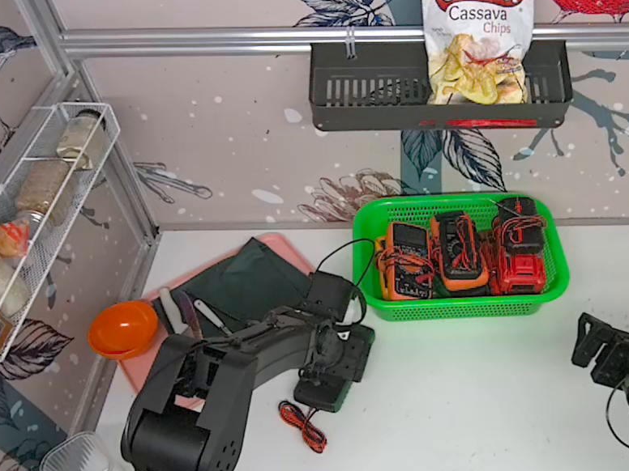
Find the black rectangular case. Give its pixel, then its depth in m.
(460, 260), 1.005 m
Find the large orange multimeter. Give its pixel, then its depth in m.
(473, 281), 1.043 m
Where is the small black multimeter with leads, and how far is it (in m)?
(521, 230), 1.026 m
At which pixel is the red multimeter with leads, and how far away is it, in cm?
(518, 247), 102.1 cm
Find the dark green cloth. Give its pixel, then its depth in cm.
(252, 282), 113.0 cm
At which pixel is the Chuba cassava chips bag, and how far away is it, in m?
(478, 31), 0.843 m
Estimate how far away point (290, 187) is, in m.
1.22
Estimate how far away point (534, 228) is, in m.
1.04
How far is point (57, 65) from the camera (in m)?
0.96
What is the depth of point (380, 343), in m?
1.04
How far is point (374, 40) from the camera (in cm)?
98.1
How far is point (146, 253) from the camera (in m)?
1.26
